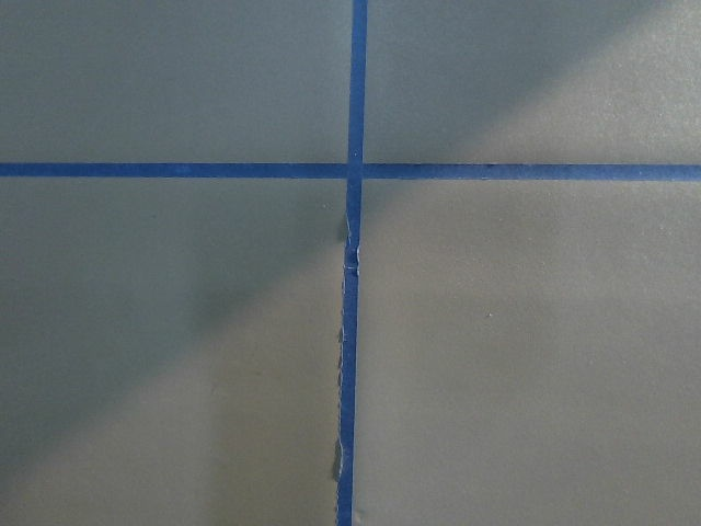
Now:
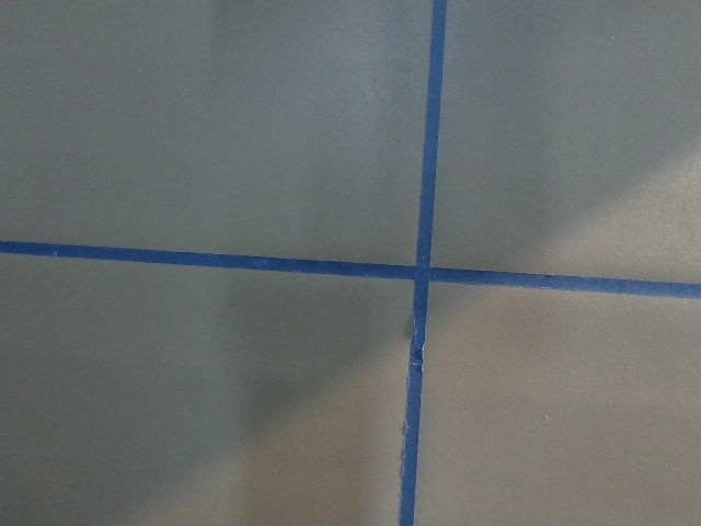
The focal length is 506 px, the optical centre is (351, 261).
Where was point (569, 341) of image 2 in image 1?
[512, 234]
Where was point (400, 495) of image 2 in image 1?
[340, 405]
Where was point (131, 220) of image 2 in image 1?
[42, 132]
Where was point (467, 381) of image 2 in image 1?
[406, 283]
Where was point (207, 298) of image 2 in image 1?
[127, 211]
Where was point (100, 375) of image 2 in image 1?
[20, 299]
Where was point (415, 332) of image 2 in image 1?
[349, 234]
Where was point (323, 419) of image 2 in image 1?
[256, 331]
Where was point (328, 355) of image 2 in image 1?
[258, 264]
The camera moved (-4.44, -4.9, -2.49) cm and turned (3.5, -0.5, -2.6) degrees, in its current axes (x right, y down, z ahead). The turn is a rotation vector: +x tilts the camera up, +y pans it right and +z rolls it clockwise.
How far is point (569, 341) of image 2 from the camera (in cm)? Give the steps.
Same point in image 1: (512, 234)
Lens distortion: small
Corrected for the turn = (512, 234) rotated by (-3.5, 0.5, 2.6) degrees = (517, 272)
Shift in y = 272 − 341 = -69 px
Pixels from centre = 272 − 261 = 11 px
Depth = (focal length × move down − pixels from centre × move ahead) ÷ shift = (506 × (-4.9) − 11 × (-2.49)) ÷ (-69) = (-2479.4 − (-27.39)) ÷ (-69) = -2452.01 ÷ (-69) = 35.5 cm
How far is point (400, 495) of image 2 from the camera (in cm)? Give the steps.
Same point in image 1: (340, 405)
Lens distortion: small
Corrected for the turn = (340, 405) rotated by (-3.5, 0.5, 2.6) degrees = (337, 438)
Shift in x = 337 − 400 = -63 px
Pixels from centre = 337 − 351 = -14 px
Depth = (focal length × move right − pixels from centre × move ahead) ÷ shift = (506 × (-4.44) − (-14) × (-2.49)) ÷ (-63) = (-2246.64 − 34.86) ÷ (-63) = -2281.5 ÷ (-63) = 36.2 cm
